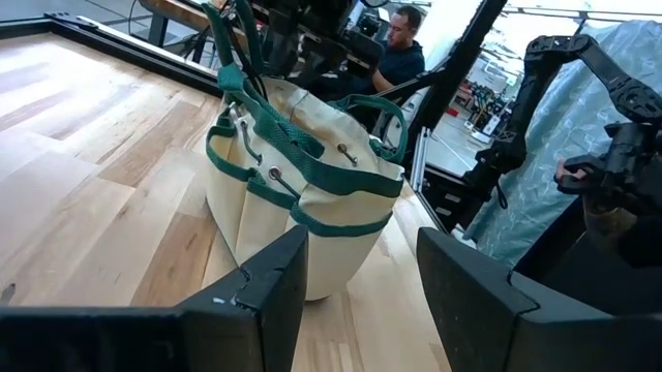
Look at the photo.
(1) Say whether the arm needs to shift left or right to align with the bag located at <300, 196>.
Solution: left
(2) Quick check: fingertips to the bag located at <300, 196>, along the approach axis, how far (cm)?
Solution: 13
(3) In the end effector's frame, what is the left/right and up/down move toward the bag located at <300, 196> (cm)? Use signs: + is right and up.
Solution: (-3, -3)
